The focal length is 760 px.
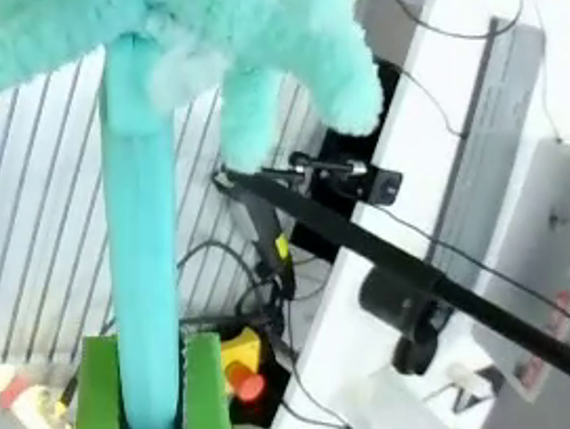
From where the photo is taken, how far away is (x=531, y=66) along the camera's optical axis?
3.419ft

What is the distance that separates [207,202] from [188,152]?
0.244ft

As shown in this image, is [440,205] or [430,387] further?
[430,387]

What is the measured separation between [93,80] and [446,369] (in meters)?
0.725

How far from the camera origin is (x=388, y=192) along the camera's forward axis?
37.33 inches

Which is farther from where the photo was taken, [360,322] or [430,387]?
[430,387]

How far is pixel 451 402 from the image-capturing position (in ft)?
4.102

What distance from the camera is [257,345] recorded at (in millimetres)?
988

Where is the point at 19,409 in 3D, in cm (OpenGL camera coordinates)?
(-29.6, -22.5, -81.4)

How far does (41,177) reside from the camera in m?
0.757

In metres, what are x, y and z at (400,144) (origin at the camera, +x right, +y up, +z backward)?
(0.144, 0.086, -0.937)

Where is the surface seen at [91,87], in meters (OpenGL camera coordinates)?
(-0.196, 0.131, -0.756)

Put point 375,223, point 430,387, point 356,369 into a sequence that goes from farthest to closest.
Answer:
point 430,387 → point 356,369 → point 375,223

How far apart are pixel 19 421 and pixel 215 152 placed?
38.6 cm

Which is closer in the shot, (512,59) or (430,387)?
(512,59)

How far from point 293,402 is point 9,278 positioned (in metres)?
0.422

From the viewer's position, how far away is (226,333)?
997 millimetres

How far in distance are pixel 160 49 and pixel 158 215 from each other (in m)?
0.024

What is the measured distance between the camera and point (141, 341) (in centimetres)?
11.6

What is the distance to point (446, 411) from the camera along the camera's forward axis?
1.254 m

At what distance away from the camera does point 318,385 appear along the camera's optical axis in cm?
102.0

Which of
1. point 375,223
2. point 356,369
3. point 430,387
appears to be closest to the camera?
point 375,223

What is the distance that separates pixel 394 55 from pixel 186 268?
1.191ft
